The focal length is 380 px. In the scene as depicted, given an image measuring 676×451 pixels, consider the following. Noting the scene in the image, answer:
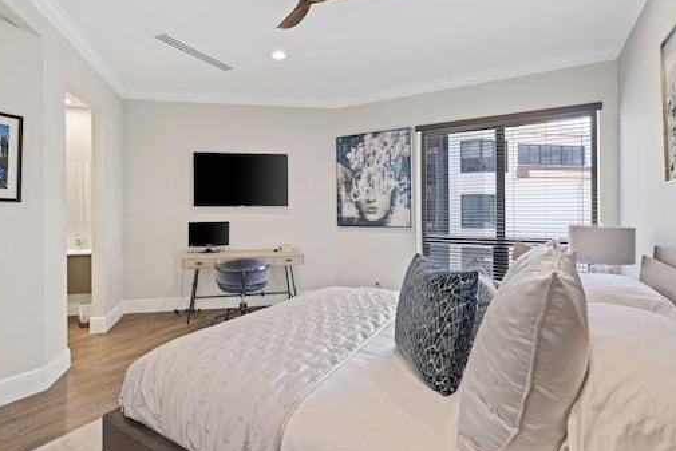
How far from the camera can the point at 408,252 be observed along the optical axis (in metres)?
4.56

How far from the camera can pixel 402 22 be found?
9.48 feet

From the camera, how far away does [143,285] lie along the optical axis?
171 inches

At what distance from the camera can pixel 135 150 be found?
4.26 meters

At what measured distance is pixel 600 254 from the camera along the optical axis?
251 centimetres

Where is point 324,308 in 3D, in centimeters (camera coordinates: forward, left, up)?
(220, 9, -47)

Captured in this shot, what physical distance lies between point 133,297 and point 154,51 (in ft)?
9.11

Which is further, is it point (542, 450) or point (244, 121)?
point (244, 121)

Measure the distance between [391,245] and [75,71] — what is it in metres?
3.65

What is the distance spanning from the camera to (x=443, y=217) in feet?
14.5

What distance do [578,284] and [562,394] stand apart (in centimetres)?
30

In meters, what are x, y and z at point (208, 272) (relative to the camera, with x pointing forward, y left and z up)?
(4.53, 1.60, -0.57)

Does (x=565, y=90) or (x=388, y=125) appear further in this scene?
(x=388, y=125)

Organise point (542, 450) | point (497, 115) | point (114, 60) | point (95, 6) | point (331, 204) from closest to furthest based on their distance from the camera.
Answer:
point (542, 450) < point (95, 6) < point (114, 60) < point (497, 115) < point (331, 204)

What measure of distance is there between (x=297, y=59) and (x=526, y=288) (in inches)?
126

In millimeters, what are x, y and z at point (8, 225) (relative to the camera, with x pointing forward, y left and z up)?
(2295, 2161, 0)

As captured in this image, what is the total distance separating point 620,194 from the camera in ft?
11.5

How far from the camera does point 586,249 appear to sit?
99.8 inches

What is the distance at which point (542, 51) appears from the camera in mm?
3535

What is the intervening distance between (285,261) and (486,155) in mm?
2498

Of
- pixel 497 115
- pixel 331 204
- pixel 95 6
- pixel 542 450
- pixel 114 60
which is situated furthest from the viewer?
pixel 331 204

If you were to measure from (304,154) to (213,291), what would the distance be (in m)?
2.06

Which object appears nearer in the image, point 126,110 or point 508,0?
point 508,0
